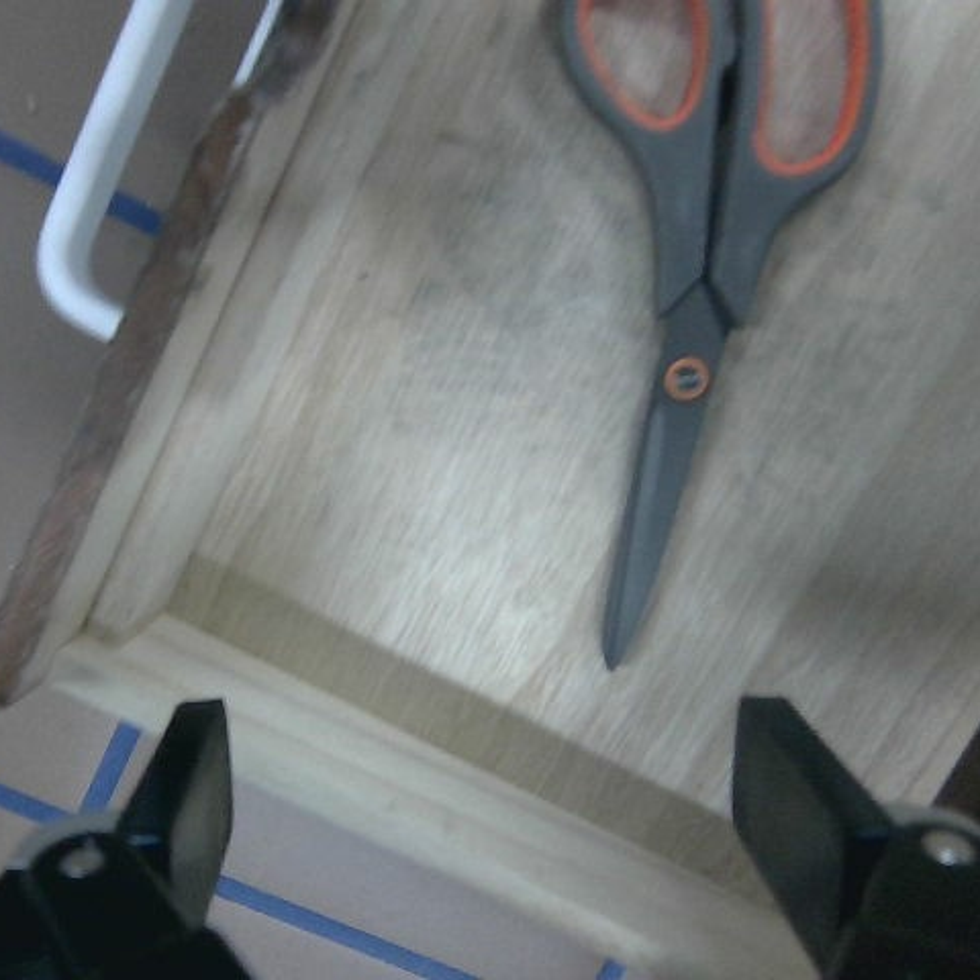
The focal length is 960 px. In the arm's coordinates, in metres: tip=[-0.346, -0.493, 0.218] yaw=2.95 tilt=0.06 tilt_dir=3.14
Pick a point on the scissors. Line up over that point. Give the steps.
Scissors: pixel (717, 182)
Where the gripper would land: (442, 549)
Offset right in the image ≈ 0.071 m
Offset up in the image ≈ 0.096 m
Image right, in the arm's axes = (cos(yaw), sin(yaw)) = (cos(2.95), sin(2.95)) = (-0.982, 0.190)
Image up, in the arm's axes = (-sin(yaw), cos(yaw)) = (-0.190, -0.982)
Move = offset right × image right + offset up × image up = 0.071 × (-0.982, 0.190) + 0.096 × (-0.190, -0.982) = (-0.088, -0.081) m
New position = tip + move = (-0.346, -0.493) + (-0.088, -0.081) = (-0.434, -0.574) m
Distance to move = √((-0.088)² + (-0.081)²) = 0.120 m
Lined up to begin with (within 0.02 m)? 0.120 ≥ 0.02, so no
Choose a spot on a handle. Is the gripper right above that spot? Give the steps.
Handle: pixel (672, 148)
Where the gripper would land: (442, 549)
Offset right in the image ≈ 0.059 m
Offset up in the image ≈ 0.105 m
Image right, in the arm's axes = (cos(yaw), sin(yaw)) = (cos(2.95), sin(2.95)) = (-0.982, 0.190)
Image up, in the arm's axes = (-sin(yaw), cos(yaw)) = (-0.190, -0.982)
Move = offset right × image right + offset up × image up = 0.059 × (-0.982, 0.190) + 0.105 × (-0.190, -0.982) = (-0.078, -0.092) m
New position = tip + move = (-0.346, -0.493) + (-0.078, -0.092) = (-0.424, -0.585) m
Distance to move = √((-0.078)² + (-0.092)²) = 0.121 m
Lined up (within 0.02 m)? 0.121 ≥ 0.02, so no
